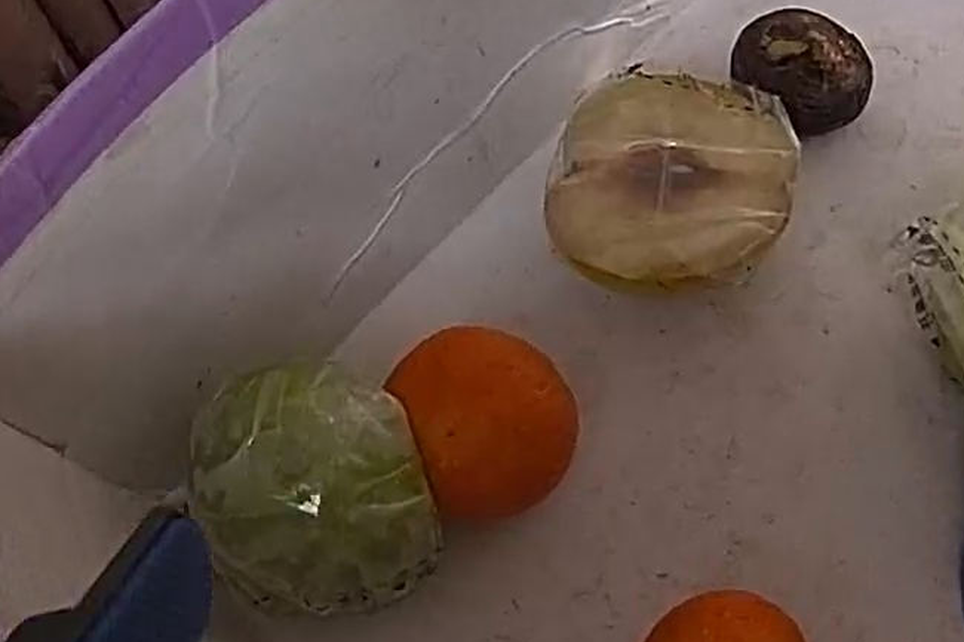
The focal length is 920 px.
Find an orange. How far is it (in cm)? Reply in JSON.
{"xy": [487, 421], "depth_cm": 18.9}
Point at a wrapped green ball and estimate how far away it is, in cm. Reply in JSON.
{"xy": [313, 488], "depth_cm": 17.0}
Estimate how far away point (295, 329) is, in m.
0.223
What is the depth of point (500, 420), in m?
0.190
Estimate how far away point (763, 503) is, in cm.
21.3
